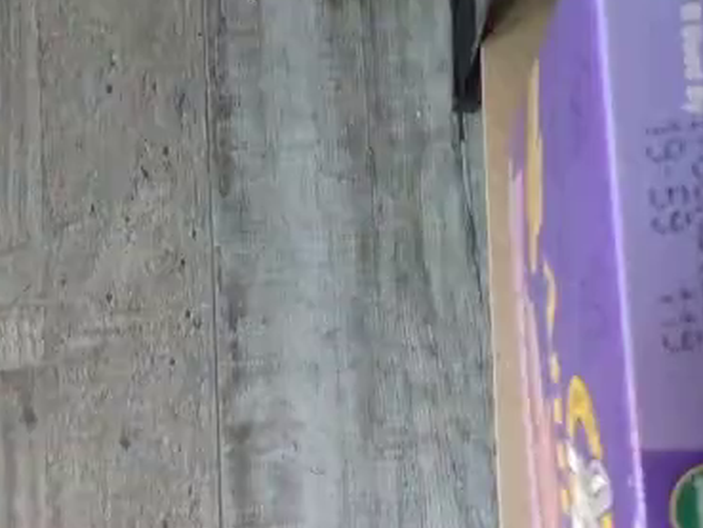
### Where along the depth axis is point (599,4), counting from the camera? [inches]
4.8 inches

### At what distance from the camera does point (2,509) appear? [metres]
0.393 metres

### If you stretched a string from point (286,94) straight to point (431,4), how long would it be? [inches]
2.3 inches

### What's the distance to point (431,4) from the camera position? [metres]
0.397 metres

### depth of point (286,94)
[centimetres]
39.7 centimetres

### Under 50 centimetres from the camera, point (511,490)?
yes

